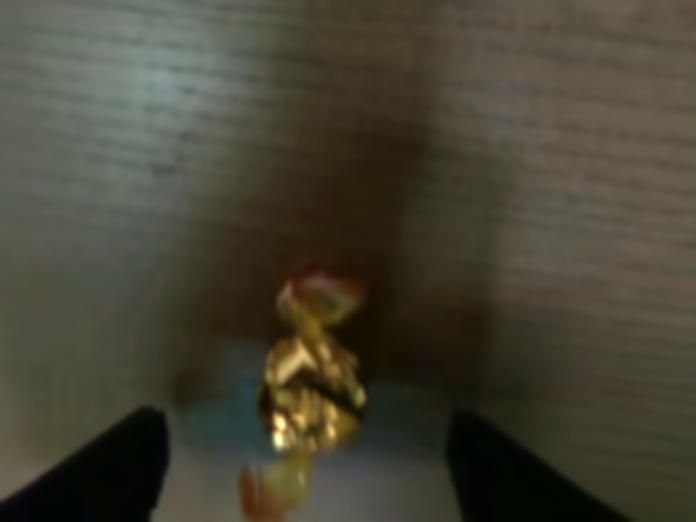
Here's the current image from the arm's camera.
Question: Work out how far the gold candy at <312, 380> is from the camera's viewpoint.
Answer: 8.8 cm

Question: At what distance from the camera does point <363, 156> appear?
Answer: 8.9 cm

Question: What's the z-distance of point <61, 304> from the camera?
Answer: 9.3 cm

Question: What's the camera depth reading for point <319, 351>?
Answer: 8.9 cm

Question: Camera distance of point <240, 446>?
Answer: 10.5 cm

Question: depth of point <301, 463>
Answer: 10.6 cm

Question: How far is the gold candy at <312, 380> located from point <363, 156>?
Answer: 4.3 cm

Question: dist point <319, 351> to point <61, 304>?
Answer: 5.4 cm

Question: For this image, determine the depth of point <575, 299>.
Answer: 10.0 cm

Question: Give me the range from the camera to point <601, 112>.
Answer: 9.0 cm

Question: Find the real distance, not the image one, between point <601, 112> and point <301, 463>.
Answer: 9.4 cm

